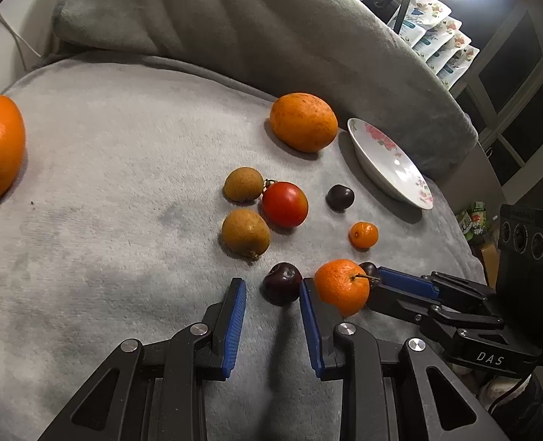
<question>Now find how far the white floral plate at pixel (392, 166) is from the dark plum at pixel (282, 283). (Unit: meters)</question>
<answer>Approximately 0.33 m.</answer>
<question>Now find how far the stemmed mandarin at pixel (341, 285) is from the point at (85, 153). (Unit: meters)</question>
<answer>Approximately 0.19 m.</answer>
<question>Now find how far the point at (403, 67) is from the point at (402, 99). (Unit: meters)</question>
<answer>Approximately 0.06 m.</answer>
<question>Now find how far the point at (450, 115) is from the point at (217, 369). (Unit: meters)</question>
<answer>Approximately 0.54 m.</answer>
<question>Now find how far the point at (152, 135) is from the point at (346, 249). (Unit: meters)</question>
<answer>Approximately 0.19 m.</answer>
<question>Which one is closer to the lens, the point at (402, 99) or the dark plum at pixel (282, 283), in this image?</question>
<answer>Pretty sure it's the dark plum at pixel (282, 283).</answer>
